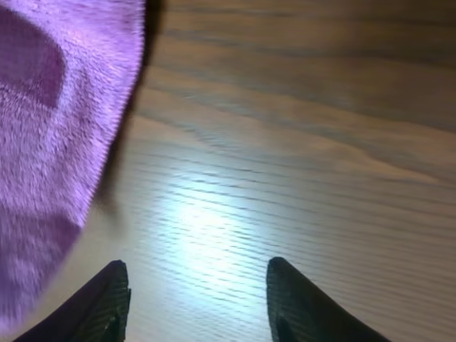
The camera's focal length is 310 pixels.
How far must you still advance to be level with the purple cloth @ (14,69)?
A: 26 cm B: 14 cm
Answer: B
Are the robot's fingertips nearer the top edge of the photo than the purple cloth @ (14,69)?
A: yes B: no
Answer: B
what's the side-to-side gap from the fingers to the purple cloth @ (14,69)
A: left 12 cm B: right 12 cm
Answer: A
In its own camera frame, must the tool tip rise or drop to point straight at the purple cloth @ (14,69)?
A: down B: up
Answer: B
